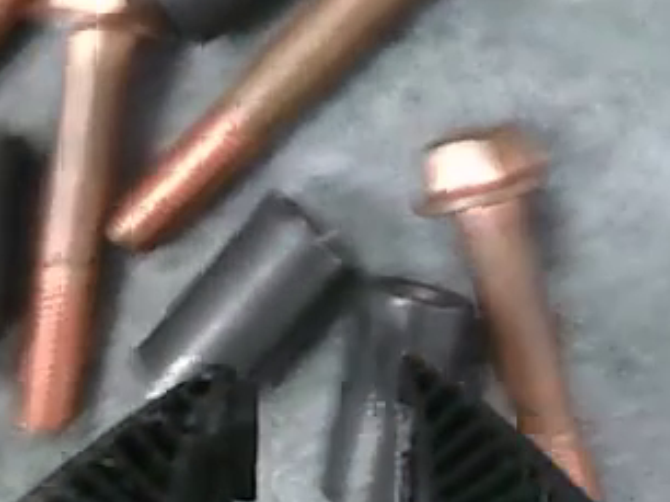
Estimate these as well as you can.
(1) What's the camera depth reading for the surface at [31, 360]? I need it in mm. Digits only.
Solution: 153
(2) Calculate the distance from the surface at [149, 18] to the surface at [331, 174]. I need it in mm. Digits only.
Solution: 34
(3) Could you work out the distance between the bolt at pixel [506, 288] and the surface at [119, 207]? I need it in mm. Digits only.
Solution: 59
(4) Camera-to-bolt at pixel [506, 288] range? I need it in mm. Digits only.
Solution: 136
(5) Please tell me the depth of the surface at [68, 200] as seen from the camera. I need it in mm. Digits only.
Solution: 145
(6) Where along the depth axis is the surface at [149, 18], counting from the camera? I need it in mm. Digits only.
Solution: 144
